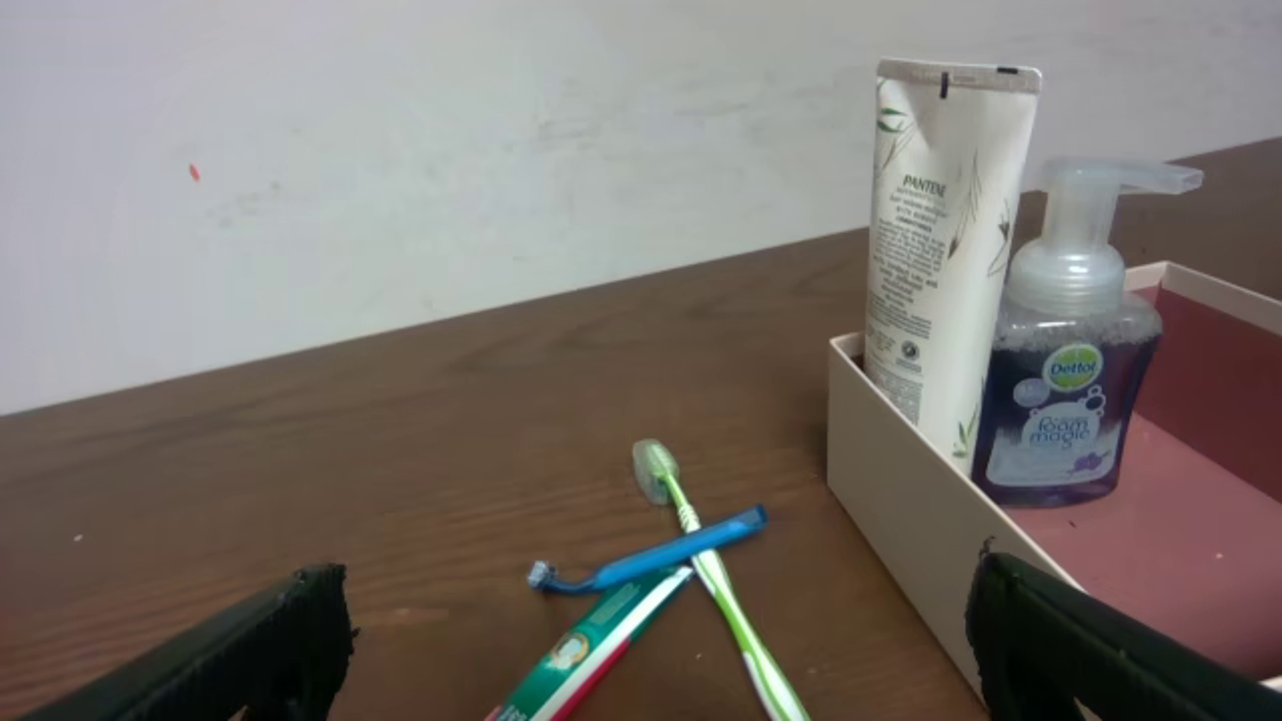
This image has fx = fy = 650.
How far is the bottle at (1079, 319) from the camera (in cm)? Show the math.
True size: about 16.2 cm
Edge pixels: (1031, 505), (1121, 162)
Apparent size = sqrt((1121 - 1031)^2 + (505 - 162)^2) = 355 px
Depth = focal length * true size / apparent size = 650 * 16.2 / 355 = 29.7 cm
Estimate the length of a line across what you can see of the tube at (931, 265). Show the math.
True size: about 5.3 cm
Edge pixels: (871, 261), (1004, 270)
Apparent size = sqrt((1004 - 871)^2 + (270 - 261)^2) = 133 px
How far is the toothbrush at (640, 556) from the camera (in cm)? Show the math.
True size: about 11.8 cm
Edge pixels: (530, 585), (763, 526)
Apparent size = sqrt((763 - 530)^2 + (585 - 526)^2) = 240 px
Depth = focal length * true size / apparent size = 650 * 11.8 / 240 = 32.0 cm
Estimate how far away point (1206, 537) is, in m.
0.29
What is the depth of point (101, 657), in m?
0.32
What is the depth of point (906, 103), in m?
0.24
